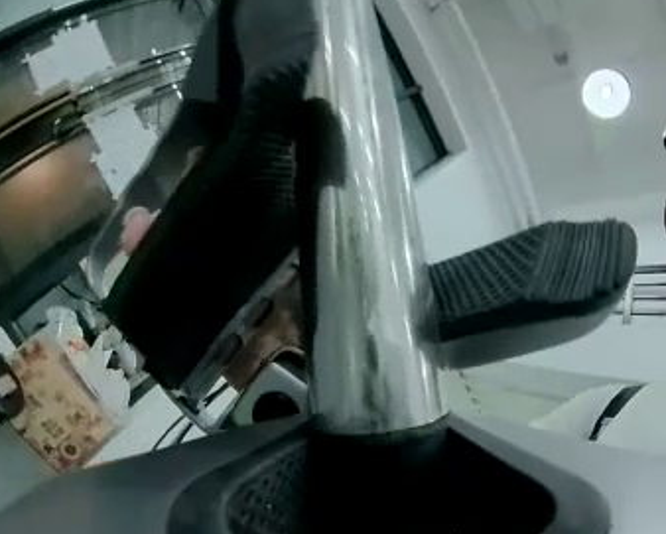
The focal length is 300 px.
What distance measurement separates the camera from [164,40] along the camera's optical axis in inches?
74.30

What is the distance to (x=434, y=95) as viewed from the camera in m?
3.251

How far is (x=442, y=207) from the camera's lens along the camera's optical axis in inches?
118.10

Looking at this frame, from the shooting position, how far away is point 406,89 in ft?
10.765

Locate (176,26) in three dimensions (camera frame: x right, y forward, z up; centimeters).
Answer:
(-131.8, 192.3, 189.0)

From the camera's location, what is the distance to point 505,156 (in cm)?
328.0

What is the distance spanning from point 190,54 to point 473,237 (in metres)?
3.357

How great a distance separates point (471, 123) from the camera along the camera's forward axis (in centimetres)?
333.2

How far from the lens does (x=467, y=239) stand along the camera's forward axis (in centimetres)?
320.4

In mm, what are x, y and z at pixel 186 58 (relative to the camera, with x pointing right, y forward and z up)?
(-1184, 1976, 1592)

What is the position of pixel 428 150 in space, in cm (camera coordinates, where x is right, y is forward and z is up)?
(120.1, 356.4, 151.8)

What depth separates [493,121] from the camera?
3.133 meters

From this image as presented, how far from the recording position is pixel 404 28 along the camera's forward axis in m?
2.955
